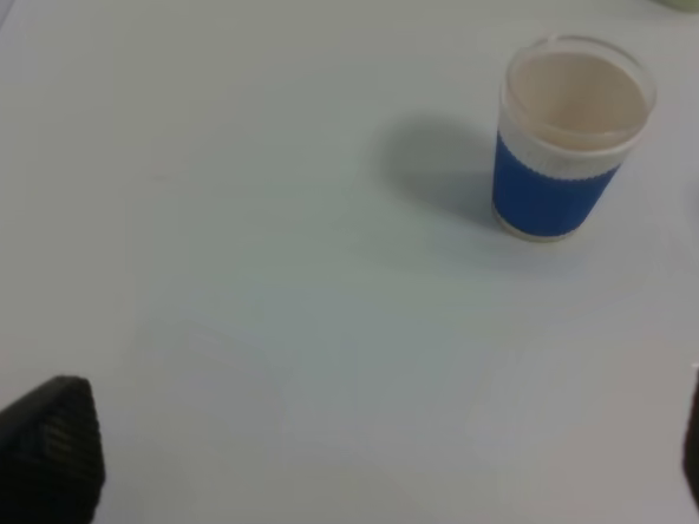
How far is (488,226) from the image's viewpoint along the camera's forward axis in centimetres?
40.6

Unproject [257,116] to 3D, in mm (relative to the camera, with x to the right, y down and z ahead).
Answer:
(-58, -93, 455)

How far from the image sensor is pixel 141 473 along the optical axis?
1.029 feet

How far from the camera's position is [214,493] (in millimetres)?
309

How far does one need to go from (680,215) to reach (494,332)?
0.455ft

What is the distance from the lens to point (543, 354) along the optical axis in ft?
1.17

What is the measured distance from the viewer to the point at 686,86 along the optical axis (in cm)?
46.9

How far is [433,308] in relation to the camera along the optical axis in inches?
14.63

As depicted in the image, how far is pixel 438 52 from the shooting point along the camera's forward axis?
49.0 centimetres

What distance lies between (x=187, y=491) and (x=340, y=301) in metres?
0.12

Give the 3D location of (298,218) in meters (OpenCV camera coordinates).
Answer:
(-0.029, -0.025, 0.407)

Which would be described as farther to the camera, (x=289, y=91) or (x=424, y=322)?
(x=289, y=91)

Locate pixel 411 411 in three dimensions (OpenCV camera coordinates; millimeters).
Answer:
(29, 70, 336)

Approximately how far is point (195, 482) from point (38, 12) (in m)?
0.37

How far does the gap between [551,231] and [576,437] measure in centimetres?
11.2

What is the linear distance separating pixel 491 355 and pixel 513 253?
68 millimetres

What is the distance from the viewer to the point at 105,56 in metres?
0.49

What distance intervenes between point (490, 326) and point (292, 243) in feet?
0.38

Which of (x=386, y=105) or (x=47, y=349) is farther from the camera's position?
(x=386, y=105)

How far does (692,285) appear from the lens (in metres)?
0.38

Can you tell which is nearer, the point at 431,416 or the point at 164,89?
the point at 431,416
